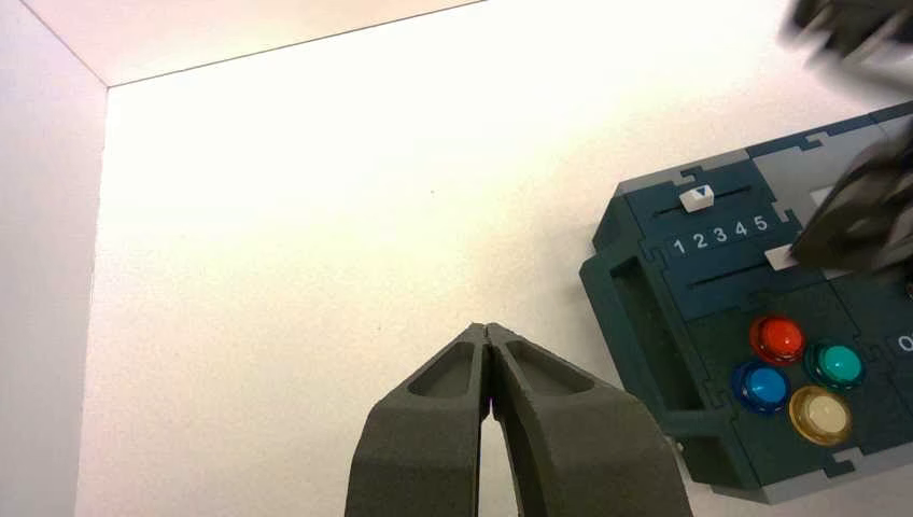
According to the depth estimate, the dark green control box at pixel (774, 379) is 10.8 inches from the camera.
